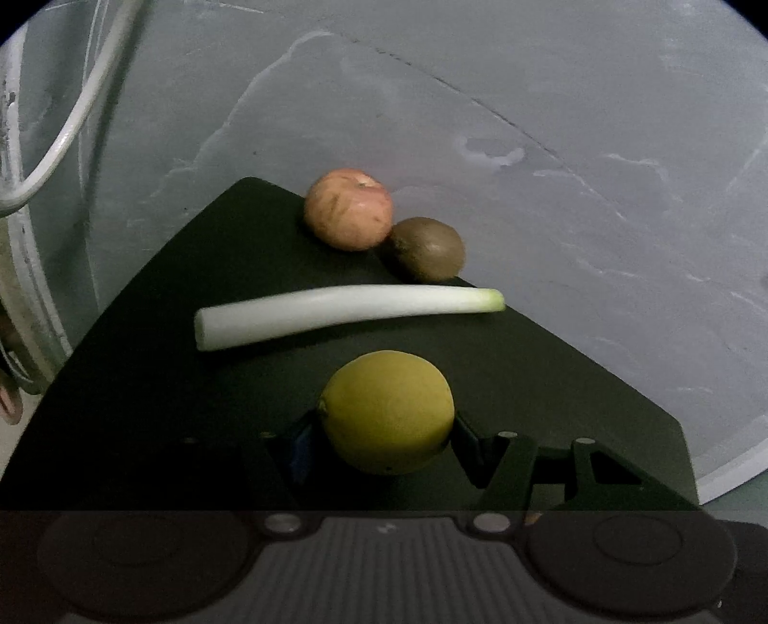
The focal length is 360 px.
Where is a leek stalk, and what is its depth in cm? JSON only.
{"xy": [346, 310], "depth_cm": 19.8}
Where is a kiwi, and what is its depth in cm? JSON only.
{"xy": [428, 248], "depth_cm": 24.9}
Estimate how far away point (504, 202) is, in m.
0.266
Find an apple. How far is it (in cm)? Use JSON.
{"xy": [349, 215], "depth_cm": 22.8}
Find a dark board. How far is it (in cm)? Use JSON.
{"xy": [144, 365], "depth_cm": 14.0}
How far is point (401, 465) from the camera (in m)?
0.130
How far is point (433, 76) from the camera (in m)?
0.203
